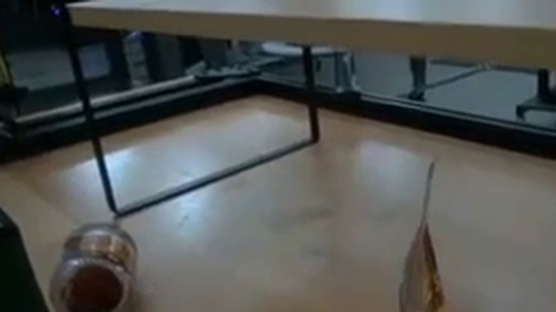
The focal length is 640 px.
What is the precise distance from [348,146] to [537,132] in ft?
0.535

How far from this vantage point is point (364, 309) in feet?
1.046

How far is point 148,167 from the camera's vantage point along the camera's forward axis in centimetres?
58.8

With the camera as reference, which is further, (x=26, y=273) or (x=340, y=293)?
(x=340, y=293)

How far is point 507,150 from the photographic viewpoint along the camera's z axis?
0.512 meters

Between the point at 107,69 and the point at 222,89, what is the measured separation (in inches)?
96.05

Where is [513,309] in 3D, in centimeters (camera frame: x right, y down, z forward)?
(11.6, 7.5, 29.7)

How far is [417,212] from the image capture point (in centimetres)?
42.0

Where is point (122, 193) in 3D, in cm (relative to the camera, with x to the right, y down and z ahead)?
(-12.3, 3.2, 53.4)

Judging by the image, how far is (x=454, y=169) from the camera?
0.485m

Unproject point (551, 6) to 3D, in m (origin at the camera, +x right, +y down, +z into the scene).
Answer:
(0.092, -0.050, 0.212)

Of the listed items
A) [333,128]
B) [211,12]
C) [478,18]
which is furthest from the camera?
[333,128]

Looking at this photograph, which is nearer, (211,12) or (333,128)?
(211,12)

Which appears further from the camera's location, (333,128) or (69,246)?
(333,128)

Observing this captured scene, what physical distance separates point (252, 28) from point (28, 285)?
14.4cm

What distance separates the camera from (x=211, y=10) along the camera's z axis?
0.314m

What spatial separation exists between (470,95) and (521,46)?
11.282 ft

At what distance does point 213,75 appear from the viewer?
82.5 cm

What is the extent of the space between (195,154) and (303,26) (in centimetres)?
36.1

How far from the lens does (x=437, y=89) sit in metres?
3.645

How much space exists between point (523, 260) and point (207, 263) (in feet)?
0.618

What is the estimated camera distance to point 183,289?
367mm

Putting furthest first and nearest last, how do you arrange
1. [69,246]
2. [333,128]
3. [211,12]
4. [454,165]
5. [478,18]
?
[333,128]
[454,165]
[69,246]
[211,12]
[478,18]
